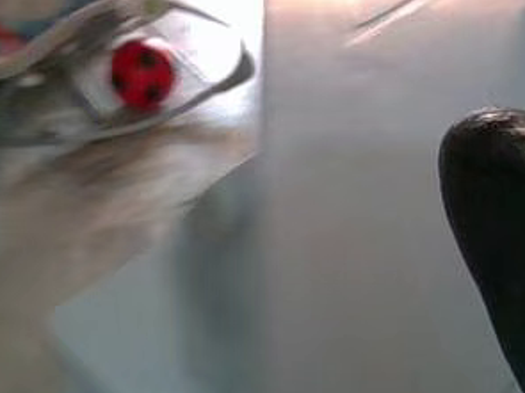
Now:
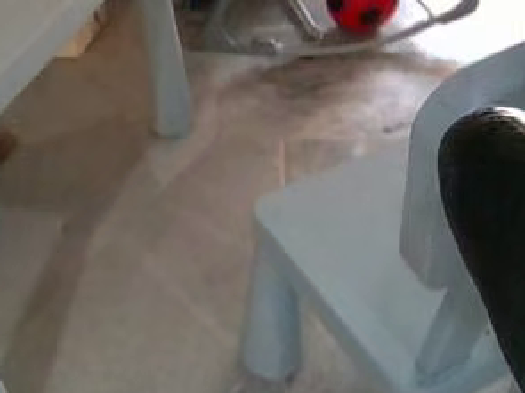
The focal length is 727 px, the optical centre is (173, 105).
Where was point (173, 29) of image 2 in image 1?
out of view
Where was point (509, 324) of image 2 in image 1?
on the gripper
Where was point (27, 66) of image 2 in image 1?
out of view
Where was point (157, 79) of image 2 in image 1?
out of view
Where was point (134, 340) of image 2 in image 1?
out of view
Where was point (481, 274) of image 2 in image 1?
on the gripper
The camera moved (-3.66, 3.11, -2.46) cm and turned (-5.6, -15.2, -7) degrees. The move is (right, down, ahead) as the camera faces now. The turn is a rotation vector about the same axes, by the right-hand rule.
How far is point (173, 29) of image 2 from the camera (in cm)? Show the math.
Same point in image 1: out of view, so can't triangulate
Estimated depth ≈ 124.1 cm
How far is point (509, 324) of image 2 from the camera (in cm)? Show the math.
Same point in image 1: it moves with the camera, so can't triangulate
Estimated depth ≈ 8.5 cm
